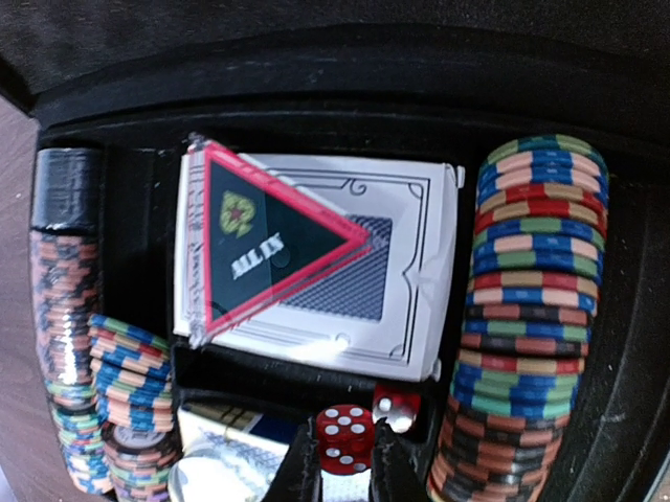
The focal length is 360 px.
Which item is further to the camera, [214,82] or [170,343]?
[170,343]

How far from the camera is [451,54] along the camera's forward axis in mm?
79

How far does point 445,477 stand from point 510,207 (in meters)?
0.08

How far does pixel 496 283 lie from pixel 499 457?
0.157 feet

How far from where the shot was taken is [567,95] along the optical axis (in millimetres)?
74

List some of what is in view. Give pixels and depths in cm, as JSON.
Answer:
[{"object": "red die", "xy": [345, 431], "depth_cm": 8.3}]

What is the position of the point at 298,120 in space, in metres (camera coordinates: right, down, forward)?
(-0.011, -0.035, 0.093)

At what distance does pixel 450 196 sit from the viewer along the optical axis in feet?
0.31

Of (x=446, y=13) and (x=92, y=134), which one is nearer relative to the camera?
(x=446, y=13)

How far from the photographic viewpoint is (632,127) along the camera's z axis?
7.0 centimetres

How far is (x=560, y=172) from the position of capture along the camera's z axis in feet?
0.24

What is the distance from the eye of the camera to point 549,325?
0.07 metres

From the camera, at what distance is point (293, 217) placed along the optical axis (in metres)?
0.10

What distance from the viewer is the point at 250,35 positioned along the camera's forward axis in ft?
0.30

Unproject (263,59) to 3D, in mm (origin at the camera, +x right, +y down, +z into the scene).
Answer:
(-22, -54, 90)

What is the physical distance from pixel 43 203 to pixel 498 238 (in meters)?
0.17

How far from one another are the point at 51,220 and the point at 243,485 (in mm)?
133

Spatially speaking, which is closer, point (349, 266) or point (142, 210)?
point (349, 266)
